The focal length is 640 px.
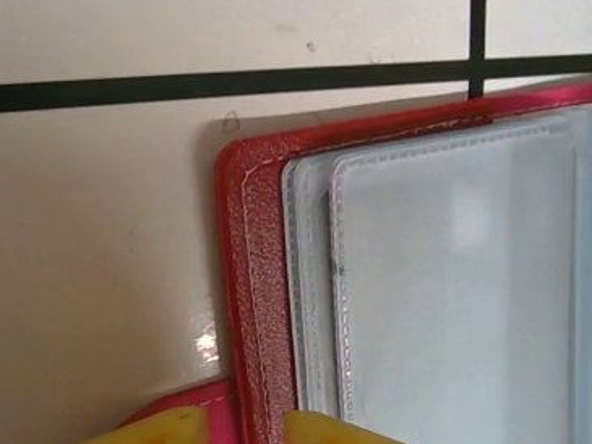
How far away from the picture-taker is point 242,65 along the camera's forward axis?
0.10 m

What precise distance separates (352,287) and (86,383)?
48mm

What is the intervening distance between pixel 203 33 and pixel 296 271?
42 millimetres

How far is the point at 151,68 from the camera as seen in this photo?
0.09 m

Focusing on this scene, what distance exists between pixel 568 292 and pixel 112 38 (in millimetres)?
110

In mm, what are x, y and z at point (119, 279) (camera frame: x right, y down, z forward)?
(-28, 9, 98)

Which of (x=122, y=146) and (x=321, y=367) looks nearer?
(x=122, y=146)

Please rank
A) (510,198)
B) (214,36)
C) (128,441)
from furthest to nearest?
1. (510,198)
2. (214,36)
3. (128,441)

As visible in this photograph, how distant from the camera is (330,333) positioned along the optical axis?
0.380 feet

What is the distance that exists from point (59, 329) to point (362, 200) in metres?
0.06

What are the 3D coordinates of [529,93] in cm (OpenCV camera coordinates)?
(4.6, -2.6, 13.2)

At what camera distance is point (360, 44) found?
11.2 centimetres

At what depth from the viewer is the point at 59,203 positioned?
0.09m

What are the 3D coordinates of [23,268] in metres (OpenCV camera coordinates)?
(-0.040, 0.007, 0.091)

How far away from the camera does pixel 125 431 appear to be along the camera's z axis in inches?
3.15

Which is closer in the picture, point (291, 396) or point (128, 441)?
point (128, 441)

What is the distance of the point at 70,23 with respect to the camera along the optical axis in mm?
87

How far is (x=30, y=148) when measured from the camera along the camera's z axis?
88mm

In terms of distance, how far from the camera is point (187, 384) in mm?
108

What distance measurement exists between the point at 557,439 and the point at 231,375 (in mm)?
85

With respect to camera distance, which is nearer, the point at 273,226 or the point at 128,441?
the point at 128,441

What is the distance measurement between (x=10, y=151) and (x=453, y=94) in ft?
0.26

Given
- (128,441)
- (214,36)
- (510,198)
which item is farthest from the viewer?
(510,198)
